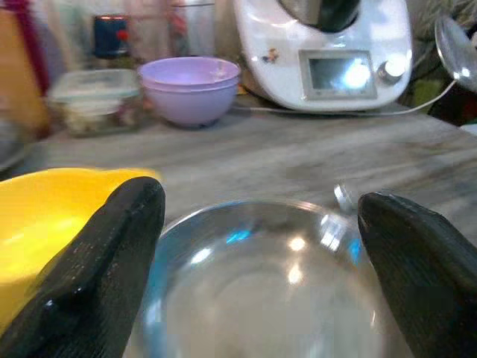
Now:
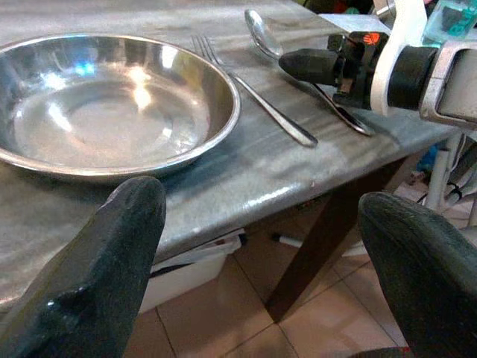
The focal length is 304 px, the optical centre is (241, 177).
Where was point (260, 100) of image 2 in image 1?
hidden
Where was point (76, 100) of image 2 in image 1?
[227, 275]
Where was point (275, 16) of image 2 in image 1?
[412, 137]
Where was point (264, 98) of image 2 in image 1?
hidden
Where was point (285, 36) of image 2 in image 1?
[433, 165]
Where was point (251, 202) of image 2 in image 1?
out of view
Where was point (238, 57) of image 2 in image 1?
hidden
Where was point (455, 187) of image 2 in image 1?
out of view
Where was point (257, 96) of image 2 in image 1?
hidden
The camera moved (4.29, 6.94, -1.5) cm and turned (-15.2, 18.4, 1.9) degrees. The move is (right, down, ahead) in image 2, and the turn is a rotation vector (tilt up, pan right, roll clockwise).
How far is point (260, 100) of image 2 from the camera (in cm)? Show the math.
In image 1: hidden, so can't triangulate
Depth ~ 26.9 cm
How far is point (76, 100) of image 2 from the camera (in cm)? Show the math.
In image 1: (227, 275)
Lens distortion: small
Corrected for the turn = (227, 275) rotated by (15.2, -18.4, -1.9) degrees = (129, 196)
Shift in y = 196 - 100 = 96 px
Pixels from centre = 196 - 177 = 19 px
Depth = (focal length * move down - pixels from centre * move ahead) / shift = (304 * 6.94 - 19 * (-1.5)) / 96 = (2109.76 - (-28.5)) / 96 = 2138.26 / 96 = 22.3 cm
